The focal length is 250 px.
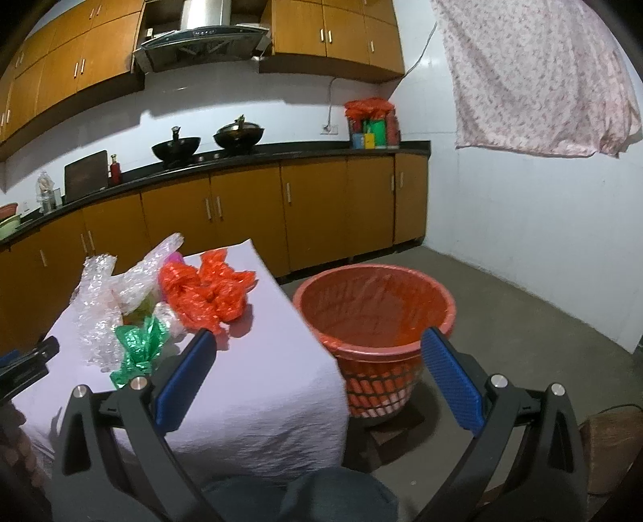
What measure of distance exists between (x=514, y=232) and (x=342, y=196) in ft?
3.655

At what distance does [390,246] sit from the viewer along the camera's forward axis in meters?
1.749

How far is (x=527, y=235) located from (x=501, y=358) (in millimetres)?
808

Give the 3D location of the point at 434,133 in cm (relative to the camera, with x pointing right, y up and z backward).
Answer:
(84.5, 95.7, -150.6)

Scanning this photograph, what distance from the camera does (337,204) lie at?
4.759ft

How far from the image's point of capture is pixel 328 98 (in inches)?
66.97

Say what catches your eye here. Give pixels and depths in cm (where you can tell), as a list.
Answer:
- black countertop [281, 155]: 119.4 cm
- floral cloth [535, 76]
- orange basket [378, 321]: 54.6 cm

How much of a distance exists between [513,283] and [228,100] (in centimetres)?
229.9

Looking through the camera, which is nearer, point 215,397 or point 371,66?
point 215,397

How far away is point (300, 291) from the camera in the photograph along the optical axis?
44.3cm

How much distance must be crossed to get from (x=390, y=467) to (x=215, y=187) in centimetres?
133.9

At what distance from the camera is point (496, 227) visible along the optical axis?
4.166 ft

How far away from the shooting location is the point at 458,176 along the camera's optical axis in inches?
56.79

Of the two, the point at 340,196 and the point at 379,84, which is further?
the point at 379,84

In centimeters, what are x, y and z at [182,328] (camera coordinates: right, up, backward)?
(-21.1, -10.1, -32.7)

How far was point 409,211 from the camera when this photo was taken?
170.7cm

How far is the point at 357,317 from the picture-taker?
548mm

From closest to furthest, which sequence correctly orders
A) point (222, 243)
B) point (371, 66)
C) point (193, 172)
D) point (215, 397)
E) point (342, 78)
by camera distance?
point (215, 397) < point (193, 172) < point (222, 243) < point (371, 66) < point (342, 78)
